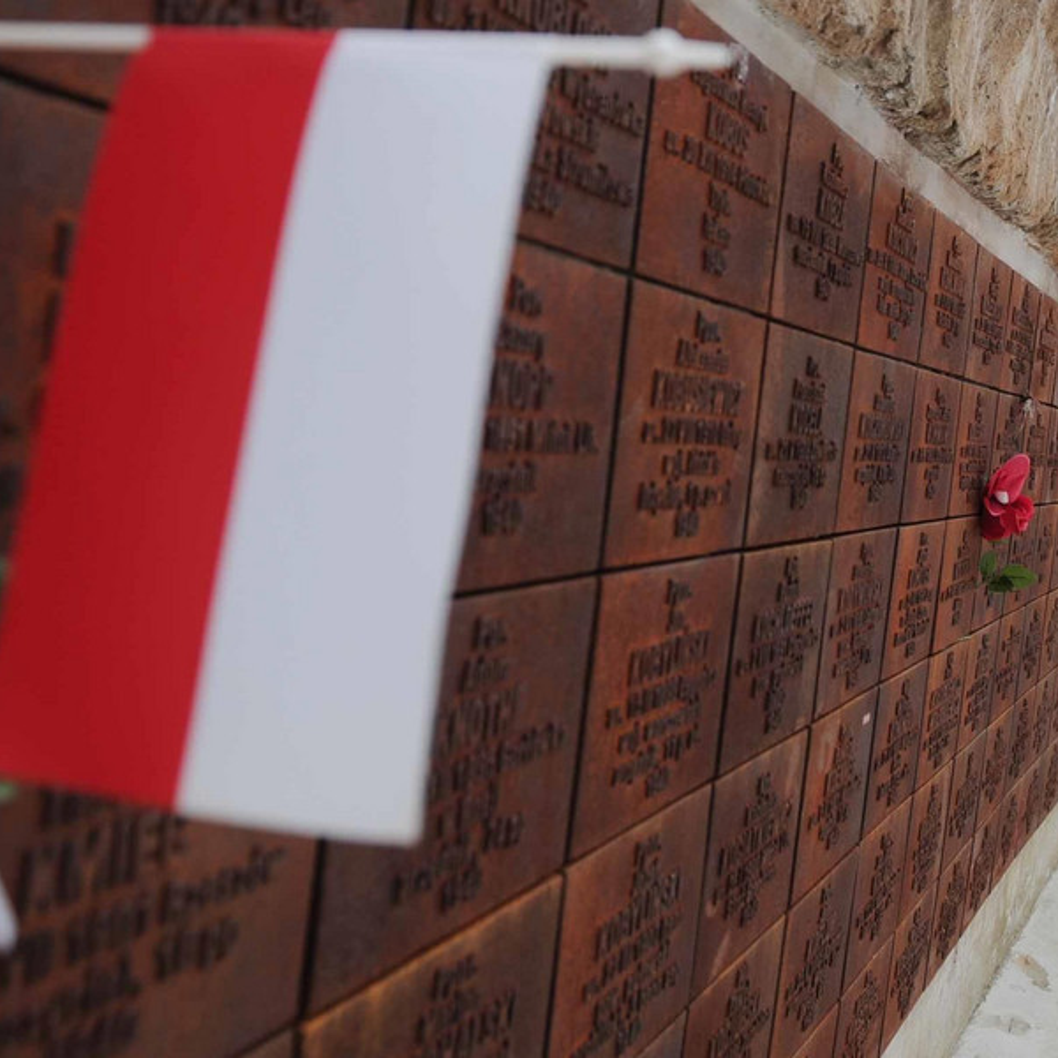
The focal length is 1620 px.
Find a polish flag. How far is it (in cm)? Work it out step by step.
Pixel: (261, 431)
Edge pixels: (159, 804), (369, 36)
Apparent span = √((369 - 159)² + (804 - 36)²) = 796 px
True span ≈ 24.2 cm
Depth = focal length · true span / apparent span = 1620 · 24.2 / 796 = 49.3 cm
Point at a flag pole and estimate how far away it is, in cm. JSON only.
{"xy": [133, 39], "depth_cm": 50.3}
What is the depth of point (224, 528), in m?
0.489
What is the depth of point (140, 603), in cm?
49.2
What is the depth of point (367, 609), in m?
0.484
